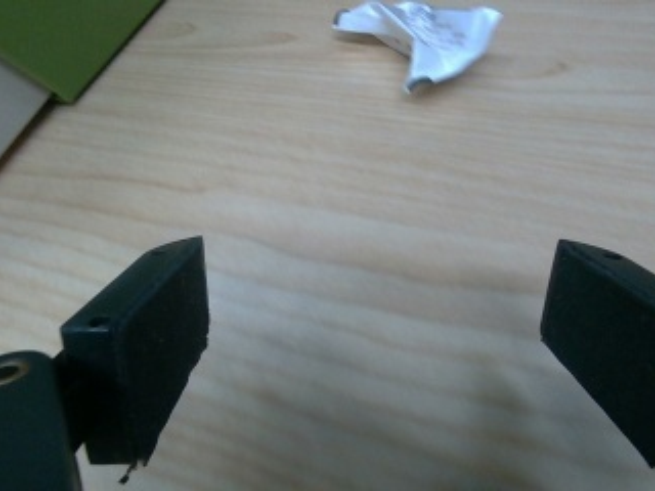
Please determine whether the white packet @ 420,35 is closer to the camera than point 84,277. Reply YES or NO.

NO.

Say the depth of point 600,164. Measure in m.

0.151 meters.

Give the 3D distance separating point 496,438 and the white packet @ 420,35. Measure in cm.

15.2 centimeters.

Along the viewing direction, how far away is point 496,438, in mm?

106 millimeters.

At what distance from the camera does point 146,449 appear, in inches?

2.8 inches.

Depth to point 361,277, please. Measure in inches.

5.2 inches.

